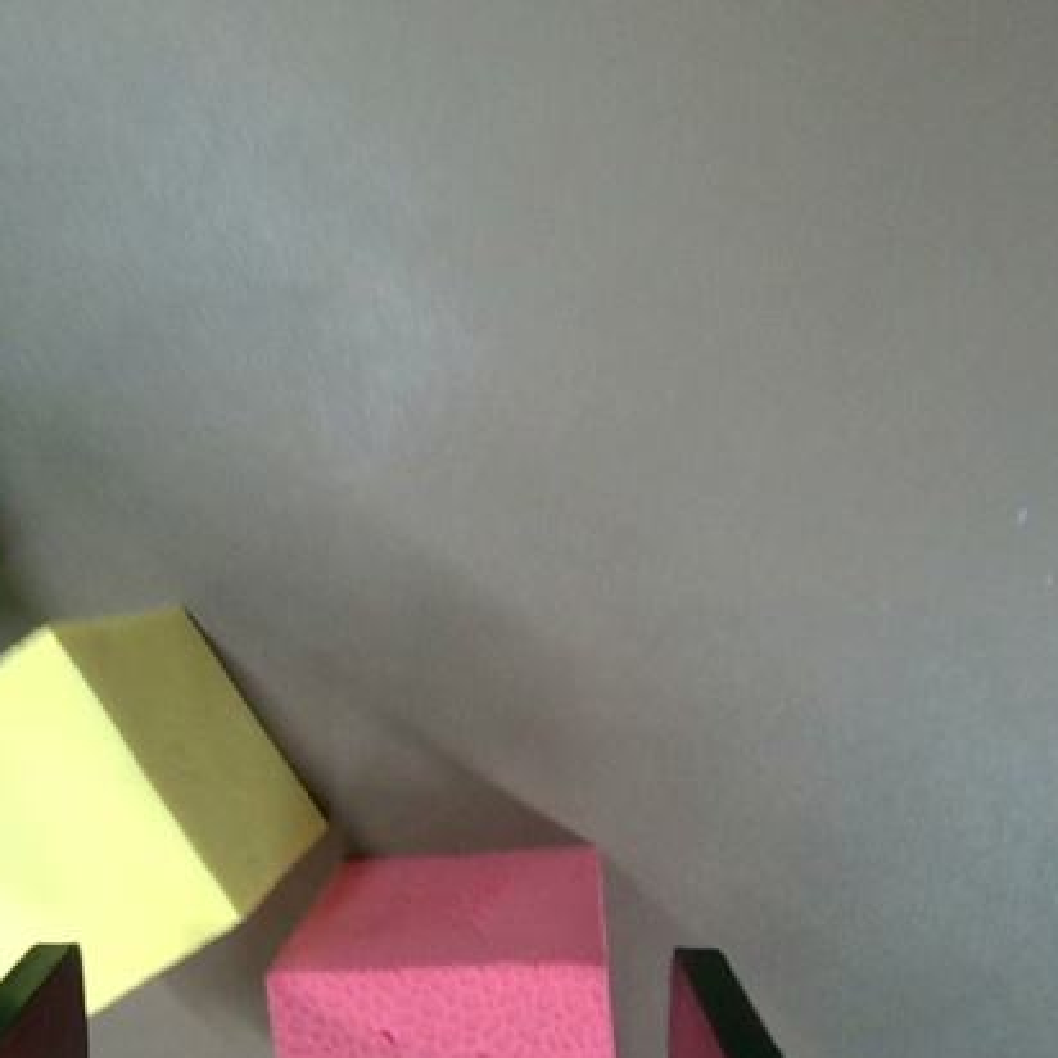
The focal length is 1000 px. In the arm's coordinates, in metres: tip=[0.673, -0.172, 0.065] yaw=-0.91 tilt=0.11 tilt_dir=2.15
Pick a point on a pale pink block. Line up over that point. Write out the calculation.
Pale pink block: pixel (440, 987)
Spot straight below the gripper: (383, 985)
Offset right in the picture ≈ 0.010 m
Offset up in the picture ≈ 0.000 m
Picture right, in the arm's axes = (cos(yaw), sin(yaw)) = (cos(-0.91), sin(-0.91)) = (0.614, -0.790)
Picture up, in the arm's axes = (-sin(yaw), cos(yaw)) = (0.790, 0.614)
Move = offset right × picture right + offset up × picture up = 0.010 × (0.614, -0.790) + 0.000 × (0.790, 0.614) = (0.006, -0.008) m
Target = tip + move = (0.673, -0.172) + (0.006, -0.008) = (0.679, -0.180) m
Distance to move = √(0.006² + (-0.008)²) = 0.010 m
Already lined up (within 0.02 m)? 0.010 < 0.02, so yes
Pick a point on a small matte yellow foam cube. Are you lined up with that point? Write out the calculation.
Small matte yellow foam cube: pixel (98, 797)
Spot straight below the gripper: (383, 985)
Offset right in the picture ≈ -0.050 m
Offset up in the picture ≈ 0.031 m
Picture right, in the arm's axes = (cos(yaw), sin(yaw)) = (cos(-0.91), sin(-0.91)) = (0.614, -0.790)
Picture up, in the arm's axes = (-sin(yaw), cos(yaw)) = (0.790, 0.614)
Move = offset right × picture right + offset up × picture up = -0.050 × (0.614, -0.790) + 0.031 × (0.790, 0.614) = (-0.006, 0.059) m
Target = tip + move = (0.673, -0.172) + (-0.006, 0.059) = (0.667, -0.113) m
Distance to move = √((-0.006)² + 0.059²) = 0.059 m
Lined up (within 0.02 m)? 0.059 ≥ 0.02, so no
